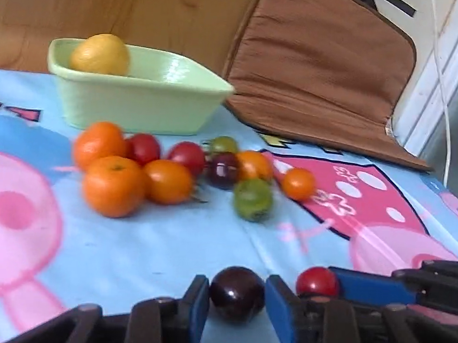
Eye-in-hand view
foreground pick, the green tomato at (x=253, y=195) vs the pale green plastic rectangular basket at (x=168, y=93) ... green tomato
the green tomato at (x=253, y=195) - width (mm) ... 26
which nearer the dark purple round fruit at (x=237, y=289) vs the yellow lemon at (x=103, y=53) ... dark purple round fruit
